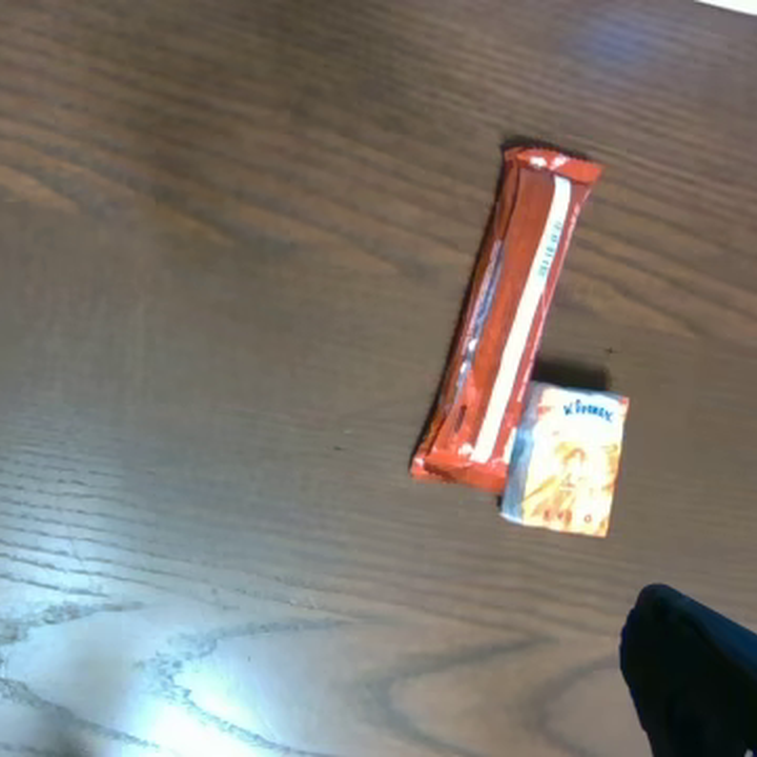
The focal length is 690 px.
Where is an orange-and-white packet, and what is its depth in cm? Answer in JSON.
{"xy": [465, 448], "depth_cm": 34.9}
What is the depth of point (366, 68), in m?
0.345
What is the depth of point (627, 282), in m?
0.381
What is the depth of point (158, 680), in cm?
34.1
